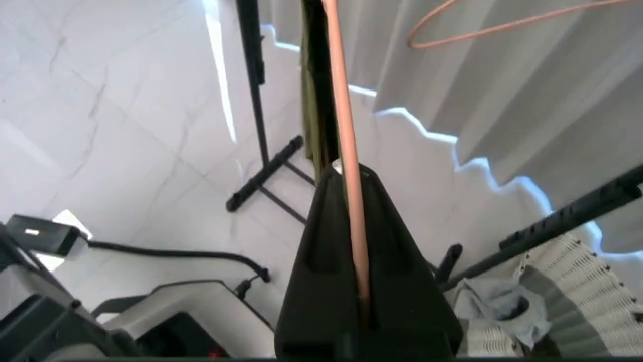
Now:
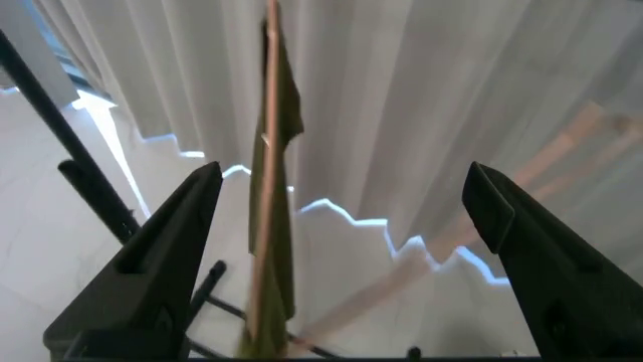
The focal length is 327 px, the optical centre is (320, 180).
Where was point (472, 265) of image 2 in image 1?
[530, 194]
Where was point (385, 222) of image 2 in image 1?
[455, 139]
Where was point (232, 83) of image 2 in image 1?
out of view
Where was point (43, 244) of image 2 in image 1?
[160, 94]
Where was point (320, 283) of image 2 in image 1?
[384, 175]
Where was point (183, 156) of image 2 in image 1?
[277, 46]
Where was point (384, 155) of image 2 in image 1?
[477, 60]
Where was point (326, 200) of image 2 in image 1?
[403, 109]
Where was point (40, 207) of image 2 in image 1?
[159, 65]
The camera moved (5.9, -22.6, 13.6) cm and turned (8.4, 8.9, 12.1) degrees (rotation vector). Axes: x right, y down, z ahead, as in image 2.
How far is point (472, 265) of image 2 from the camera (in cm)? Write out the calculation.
Same point in image 1: (530, 194)
Lens distortion: small
Corrected for the turn = (530, 194) rotated by (-8.4, -8.9, -12.1) degrees = (469, 203)
Shift in y = 203 - 265 = -62 px
Pixels from centre = 203 - 180 = 23 px
Depth = (focal length * move down - pixels from centre * move ahead) / shift = (327 * (-22.6) - 23 * 13.6) / (-62) = (-7390.2 - 312.8) / (-62) = -7703 / (-62) = 124.2 cm
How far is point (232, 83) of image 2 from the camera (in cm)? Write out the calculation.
Same point in image 1: out of view, so can't triangulate
Estimated depth ≈ 108.9 cm
